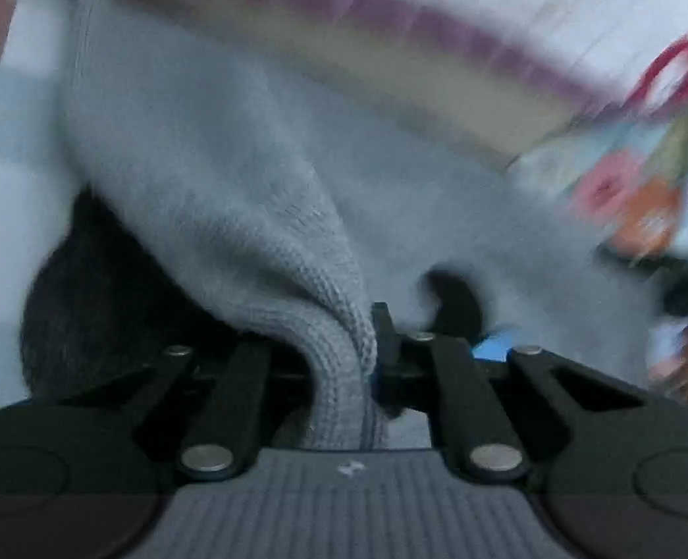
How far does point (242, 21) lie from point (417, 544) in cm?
38.1

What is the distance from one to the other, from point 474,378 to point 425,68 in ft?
1.46

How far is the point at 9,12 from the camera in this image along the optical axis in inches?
7.60

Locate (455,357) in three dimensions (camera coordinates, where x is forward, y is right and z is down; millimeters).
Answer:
(100, 23, 16)

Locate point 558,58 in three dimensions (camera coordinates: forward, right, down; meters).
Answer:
(0.494, 0.252, -0.250)

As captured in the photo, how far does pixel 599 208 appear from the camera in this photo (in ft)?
2.59

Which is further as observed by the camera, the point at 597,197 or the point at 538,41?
the point at 597,197

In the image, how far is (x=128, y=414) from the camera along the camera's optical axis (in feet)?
0.24

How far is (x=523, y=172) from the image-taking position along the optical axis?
2.393 ft

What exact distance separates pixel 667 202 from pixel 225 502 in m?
0.94

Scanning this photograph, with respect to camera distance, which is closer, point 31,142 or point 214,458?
point 214,458

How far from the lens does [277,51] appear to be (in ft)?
1.24

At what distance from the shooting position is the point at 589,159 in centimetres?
71.7

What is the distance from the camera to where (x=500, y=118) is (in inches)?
23.51

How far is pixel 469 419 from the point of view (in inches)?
2.94

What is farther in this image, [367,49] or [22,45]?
[367,49]

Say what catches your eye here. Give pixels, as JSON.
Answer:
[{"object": "grey knitted sweater", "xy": [224, 162]}]

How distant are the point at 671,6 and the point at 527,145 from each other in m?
0.31
